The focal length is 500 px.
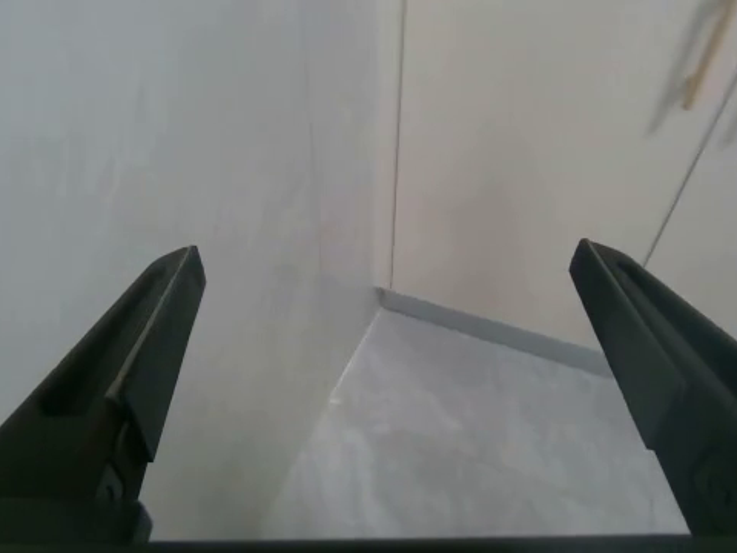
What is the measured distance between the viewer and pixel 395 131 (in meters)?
0.77

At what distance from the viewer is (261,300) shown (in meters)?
0.61

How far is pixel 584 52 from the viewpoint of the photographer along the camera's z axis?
0.60 metres

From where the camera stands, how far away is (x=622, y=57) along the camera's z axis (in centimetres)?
59.1

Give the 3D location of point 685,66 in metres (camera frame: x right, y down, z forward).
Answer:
(0.357, -0.236, 0.573)

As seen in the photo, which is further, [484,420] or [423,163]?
[484,420]

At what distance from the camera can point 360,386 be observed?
3.102 ft

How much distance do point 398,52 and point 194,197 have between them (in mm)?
396

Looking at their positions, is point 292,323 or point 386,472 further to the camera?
point 386,472

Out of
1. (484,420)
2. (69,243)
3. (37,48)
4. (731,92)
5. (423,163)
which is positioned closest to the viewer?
(37,48)

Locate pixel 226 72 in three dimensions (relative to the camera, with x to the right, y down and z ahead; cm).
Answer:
(-12.6, -18.0, 43.9)

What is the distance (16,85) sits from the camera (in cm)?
27.4

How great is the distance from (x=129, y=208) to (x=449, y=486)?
666 millimetres

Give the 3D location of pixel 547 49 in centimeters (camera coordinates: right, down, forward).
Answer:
(21.7, -27.6, 61.7)

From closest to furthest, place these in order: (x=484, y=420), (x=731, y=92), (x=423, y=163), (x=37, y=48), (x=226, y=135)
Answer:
(x=37, y=48) < (x=226, y=135) < (x=731, y=92) < (x=423, y=163) < (x=484, y=420)

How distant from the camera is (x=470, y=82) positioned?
678mm

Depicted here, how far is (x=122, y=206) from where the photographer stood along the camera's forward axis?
0.37 metres

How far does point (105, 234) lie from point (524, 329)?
74.2 cm

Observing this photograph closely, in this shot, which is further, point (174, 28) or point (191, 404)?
point (191, 404)

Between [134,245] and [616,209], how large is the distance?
0.62 meters

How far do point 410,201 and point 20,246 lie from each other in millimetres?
615

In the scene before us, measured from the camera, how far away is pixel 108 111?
33.5cm

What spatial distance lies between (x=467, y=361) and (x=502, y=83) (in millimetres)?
538
